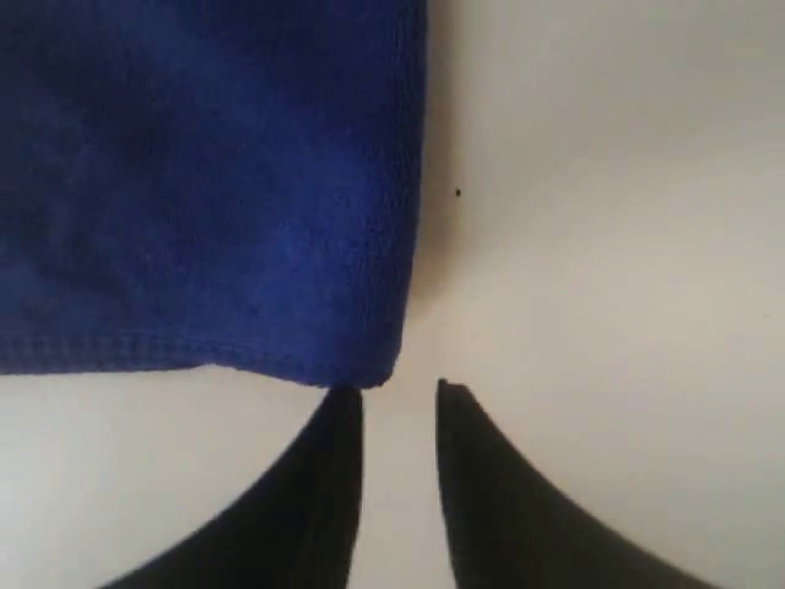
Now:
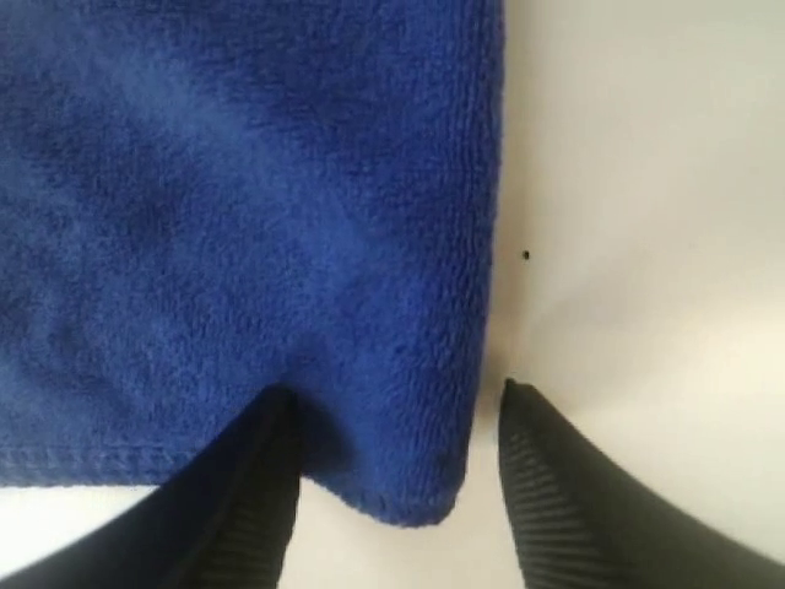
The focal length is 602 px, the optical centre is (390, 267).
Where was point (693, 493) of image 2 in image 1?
[582, 385]
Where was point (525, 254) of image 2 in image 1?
[457, 192]
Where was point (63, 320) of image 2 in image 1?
[76, 235]
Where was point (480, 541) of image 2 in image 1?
[416, 426]
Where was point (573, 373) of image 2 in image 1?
[492, 289]
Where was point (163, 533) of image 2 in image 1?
on the gripper
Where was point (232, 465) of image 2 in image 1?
on the gripper
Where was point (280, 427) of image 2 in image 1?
on the gripper
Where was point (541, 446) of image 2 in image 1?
on the gripper
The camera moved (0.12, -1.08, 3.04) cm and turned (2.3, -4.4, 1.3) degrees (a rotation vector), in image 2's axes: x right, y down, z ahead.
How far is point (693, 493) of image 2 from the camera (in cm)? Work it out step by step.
In image 1: (582, 385)
Lens distortion: small
Without the rotation = (582, 385) rotated by (-2.3, 4.4, -1.3) degrees = (639, 409)
Parallax in y = 409 - 493 = -84 px
Pixels from centre = 409 - 267 = 142 px
Depth = (focal length * move down - pixels from centre * move ahead) / parallax = (602 * (-1.08) - 142 * 3.04) / (-84) = (-650.16 - 431.68) / (-84) = -1081.84 / (-84) = 12.9 cm
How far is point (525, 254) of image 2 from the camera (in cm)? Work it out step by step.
In image 1: (457, 192)
Lens distortion: small
Without the rotation = (457, 192) rotated by (-2.3, 4.4, -1.3) degrees = (502, 214)
Parallax in y = 214 - 254 = -40 px
Pixels from centre = 214 - 267 = -53 px
Depth = (focal length * move down - pixels from centre * move ahead) / parallax = (602 * (-1.08) - (-53) * 3.04) / (-40) = (-650.16 - (-161.12)) / (-40) = -489.04 / (-40) = 12.2 cm
